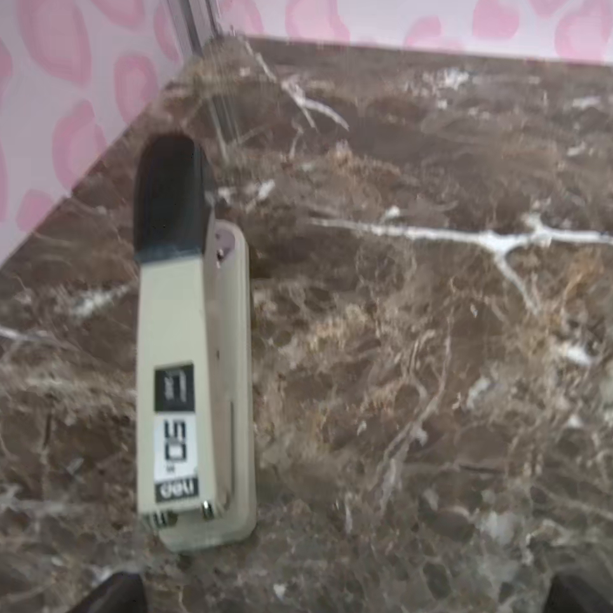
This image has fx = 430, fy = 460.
move to the stapler in tool frame ... Left 0.050 m, up 0.031 m, forward 0.070 m.
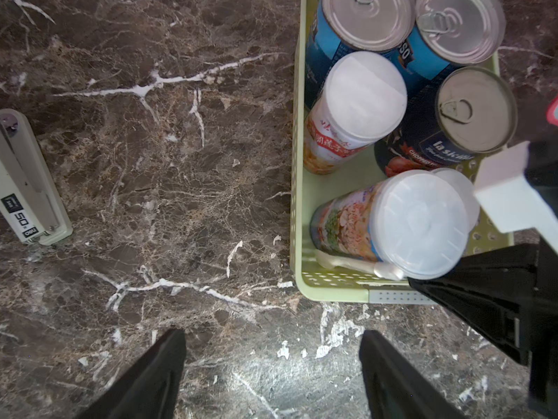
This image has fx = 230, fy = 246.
move to the white-lidded can @ (357, 111) in tool frame ... Right 0.066 m, up 0.070 m, forward 0.131 m.
